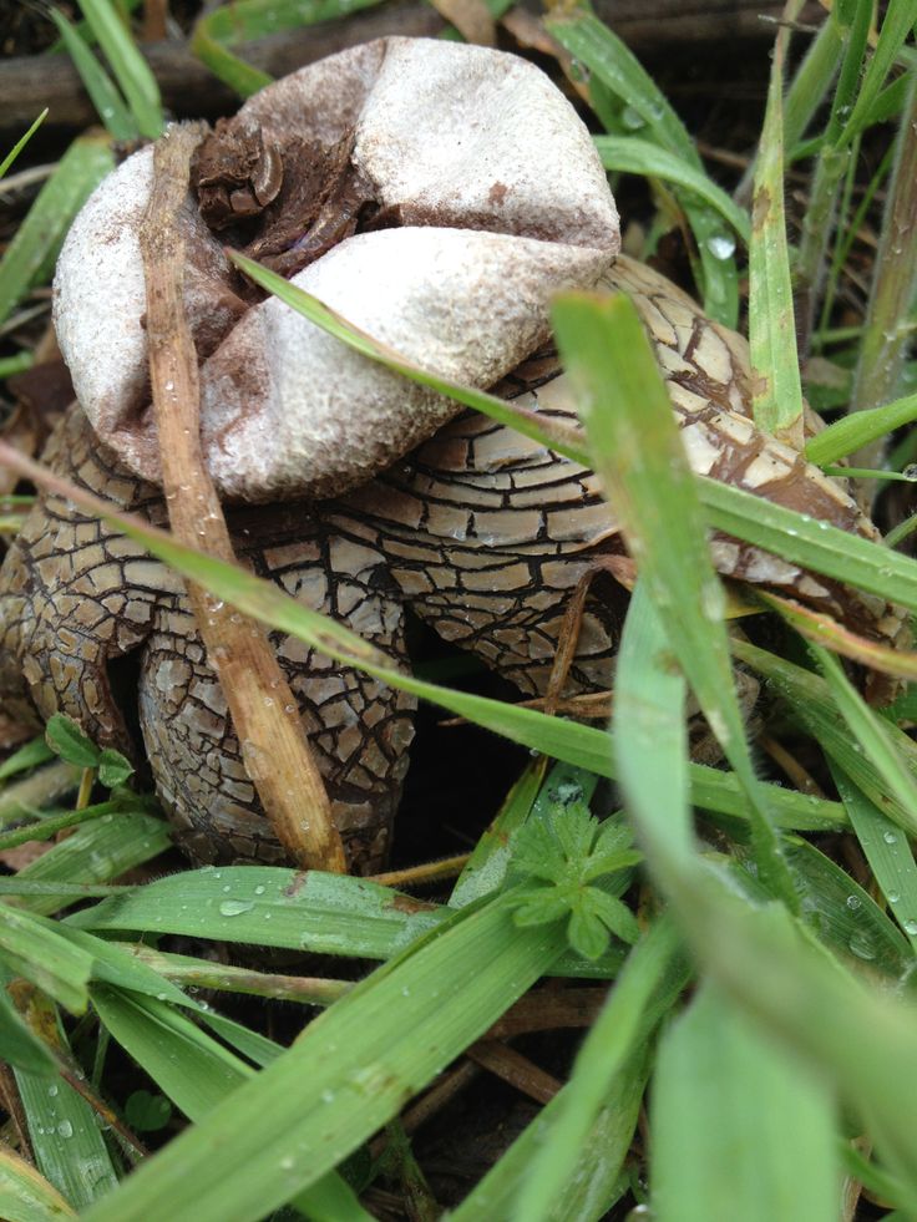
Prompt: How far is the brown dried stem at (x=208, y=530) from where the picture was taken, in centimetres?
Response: about 12.5 cm

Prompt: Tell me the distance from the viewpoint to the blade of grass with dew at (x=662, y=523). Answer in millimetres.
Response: about 104 mm

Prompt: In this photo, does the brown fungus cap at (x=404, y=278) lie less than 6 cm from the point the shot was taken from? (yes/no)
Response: no

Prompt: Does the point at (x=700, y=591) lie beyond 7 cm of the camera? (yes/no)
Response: yes

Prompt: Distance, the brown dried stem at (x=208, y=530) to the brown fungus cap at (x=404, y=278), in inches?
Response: about 0.9 in

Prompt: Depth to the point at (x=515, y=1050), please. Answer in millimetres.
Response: about 140 mm

